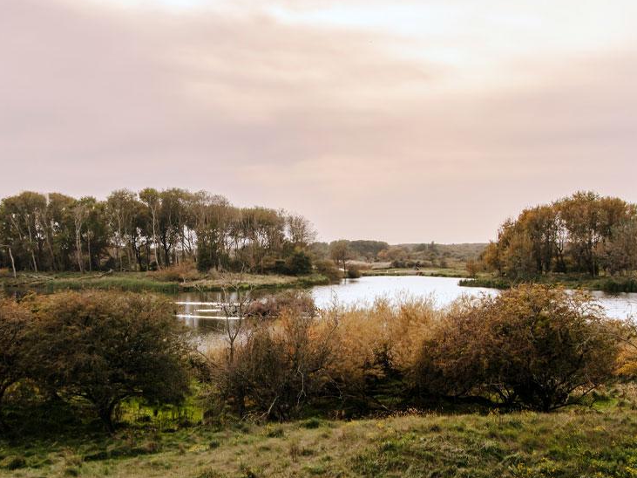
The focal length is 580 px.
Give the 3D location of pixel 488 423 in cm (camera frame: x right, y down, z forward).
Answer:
(465, 512, 1630)

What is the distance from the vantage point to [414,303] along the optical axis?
95.5 ft

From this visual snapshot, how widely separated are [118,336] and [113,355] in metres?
0.64

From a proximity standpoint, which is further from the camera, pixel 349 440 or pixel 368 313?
pixel 368 313

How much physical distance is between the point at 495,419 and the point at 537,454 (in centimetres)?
290

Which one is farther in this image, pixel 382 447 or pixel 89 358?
pixel 89 358

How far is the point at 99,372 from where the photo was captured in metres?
17.7

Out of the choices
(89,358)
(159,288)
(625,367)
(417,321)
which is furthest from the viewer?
(159,288)

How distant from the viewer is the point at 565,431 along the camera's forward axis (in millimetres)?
15553

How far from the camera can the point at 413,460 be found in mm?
13831

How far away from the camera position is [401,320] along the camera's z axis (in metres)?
26.4

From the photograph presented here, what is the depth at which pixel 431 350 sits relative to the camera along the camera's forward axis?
2216cm

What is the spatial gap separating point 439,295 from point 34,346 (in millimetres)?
50024

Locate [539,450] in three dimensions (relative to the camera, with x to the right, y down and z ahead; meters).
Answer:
(5.28, 5.10, 14.24)

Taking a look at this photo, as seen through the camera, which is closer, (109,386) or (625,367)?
(625,367)

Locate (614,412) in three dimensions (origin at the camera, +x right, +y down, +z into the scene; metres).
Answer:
(9.45, 5.57, 19.16)

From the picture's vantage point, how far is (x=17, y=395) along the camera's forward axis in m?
19.8

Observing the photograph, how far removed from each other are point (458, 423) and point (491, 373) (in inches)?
197

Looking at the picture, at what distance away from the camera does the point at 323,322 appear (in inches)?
975

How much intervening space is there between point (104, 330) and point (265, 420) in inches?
250

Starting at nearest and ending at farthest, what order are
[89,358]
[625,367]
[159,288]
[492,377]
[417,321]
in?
[625,367]
[89,358]
[492,377]
[417,321]
[159,288]

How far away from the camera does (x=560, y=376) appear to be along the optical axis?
66.9ft

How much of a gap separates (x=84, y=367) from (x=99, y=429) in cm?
260
